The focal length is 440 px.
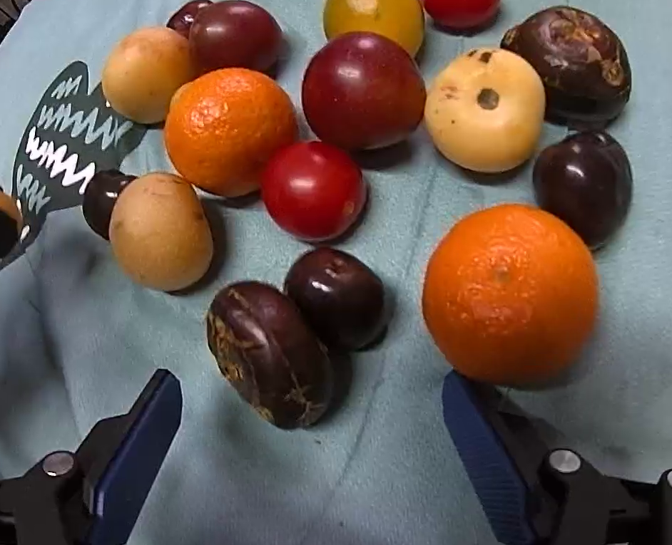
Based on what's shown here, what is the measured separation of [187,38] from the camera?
0.177 meters

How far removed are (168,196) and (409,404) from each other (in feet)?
0.319

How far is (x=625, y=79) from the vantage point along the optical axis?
0.361 feet

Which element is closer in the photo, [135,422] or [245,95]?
[135,422]

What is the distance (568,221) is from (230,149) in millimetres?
100

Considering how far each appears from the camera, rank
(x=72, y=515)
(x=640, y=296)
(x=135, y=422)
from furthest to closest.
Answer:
1. (x=640, y=296)
2. (x=135, y=422)
3. (x=72, y=515)

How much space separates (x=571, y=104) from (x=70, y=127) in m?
0.252

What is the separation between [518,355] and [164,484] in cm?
12.4

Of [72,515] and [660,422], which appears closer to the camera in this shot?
[72,515]

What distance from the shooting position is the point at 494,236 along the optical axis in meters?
0.095

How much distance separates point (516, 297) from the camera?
0.088 m

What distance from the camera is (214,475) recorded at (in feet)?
0.429

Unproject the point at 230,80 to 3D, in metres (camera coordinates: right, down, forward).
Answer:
(-0.033, -0.062, 0.129)

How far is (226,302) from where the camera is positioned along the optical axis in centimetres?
11.3

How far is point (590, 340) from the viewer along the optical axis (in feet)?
0.359

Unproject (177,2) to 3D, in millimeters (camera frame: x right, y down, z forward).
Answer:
(-94, -163, 216)

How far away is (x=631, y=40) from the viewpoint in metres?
0.126

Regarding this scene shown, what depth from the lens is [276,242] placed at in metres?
0.148

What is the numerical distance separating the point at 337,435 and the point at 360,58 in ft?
0.364

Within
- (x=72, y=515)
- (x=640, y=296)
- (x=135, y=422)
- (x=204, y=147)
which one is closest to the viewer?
(x=72, y=515)

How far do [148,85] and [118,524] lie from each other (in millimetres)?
163

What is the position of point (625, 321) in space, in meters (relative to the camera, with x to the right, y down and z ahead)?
(0.085, 0.015, 0.107)

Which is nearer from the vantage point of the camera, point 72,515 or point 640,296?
point 72,515
